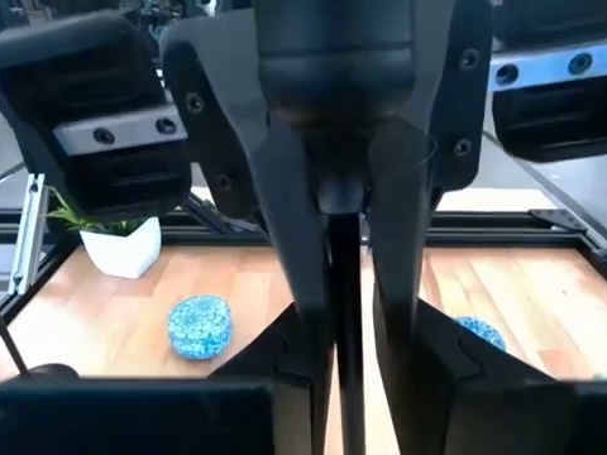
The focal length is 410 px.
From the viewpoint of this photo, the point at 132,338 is 44 centimeters away.
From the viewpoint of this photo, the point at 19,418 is 3 centimeters away.
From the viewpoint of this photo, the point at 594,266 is 53 centimeters away.
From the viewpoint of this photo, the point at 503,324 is 45 centimeters away.
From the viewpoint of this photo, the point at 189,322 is 40 centimeters away.
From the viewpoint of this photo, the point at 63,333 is 45 centimeters away.
